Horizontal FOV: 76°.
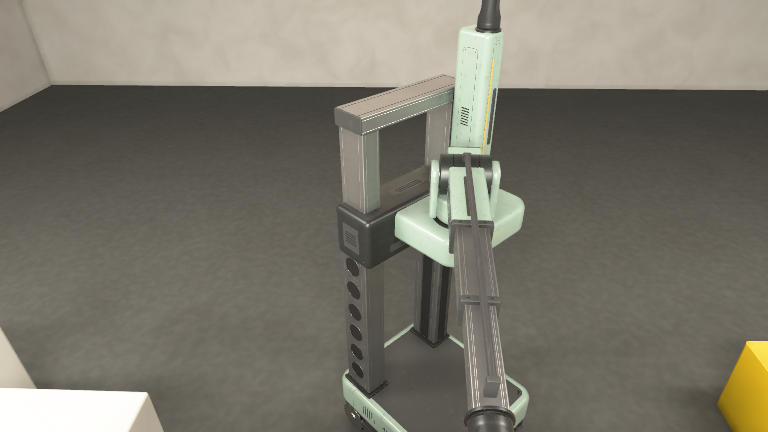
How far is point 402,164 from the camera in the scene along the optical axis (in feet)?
12.962

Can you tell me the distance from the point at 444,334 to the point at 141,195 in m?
2.597

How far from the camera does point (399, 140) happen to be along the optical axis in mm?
4344

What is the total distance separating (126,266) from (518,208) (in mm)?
2394

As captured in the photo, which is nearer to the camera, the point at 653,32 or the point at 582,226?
the point at 582,226

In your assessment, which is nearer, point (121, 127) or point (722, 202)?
point (722, 202)

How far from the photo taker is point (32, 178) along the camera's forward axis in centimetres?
378.0

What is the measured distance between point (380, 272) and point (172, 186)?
2664 millimetres

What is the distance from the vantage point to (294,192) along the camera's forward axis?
3581mm

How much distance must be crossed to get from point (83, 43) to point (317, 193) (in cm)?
381.8

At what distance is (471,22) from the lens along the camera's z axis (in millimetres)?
5164

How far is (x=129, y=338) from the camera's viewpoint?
2.395 m

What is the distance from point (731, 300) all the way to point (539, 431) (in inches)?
56.37

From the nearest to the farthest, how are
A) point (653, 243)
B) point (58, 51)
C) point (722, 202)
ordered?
point (653, 243) < point (722, 202) < point (58, 51)

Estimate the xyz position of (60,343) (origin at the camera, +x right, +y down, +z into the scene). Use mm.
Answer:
(-1558, 614, 2370)

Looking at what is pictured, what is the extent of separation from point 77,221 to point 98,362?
4.552ft

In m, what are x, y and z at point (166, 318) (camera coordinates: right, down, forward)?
(-1.109, 0.522, 2.508)

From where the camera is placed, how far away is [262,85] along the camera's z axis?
5.616 m

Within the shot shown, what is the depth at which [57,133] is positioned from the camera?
4.509 meters

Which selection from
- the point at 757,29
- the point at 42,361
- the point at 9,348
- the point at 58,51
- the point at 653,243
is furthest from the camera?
the point at 58,51

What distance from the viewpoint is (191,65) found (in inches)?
217.42

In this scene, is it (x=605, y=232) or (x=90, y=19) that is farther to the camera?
(x=90, y=19)

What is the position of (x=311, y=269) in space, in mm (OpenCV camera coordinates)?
(-418, 308, 2835)
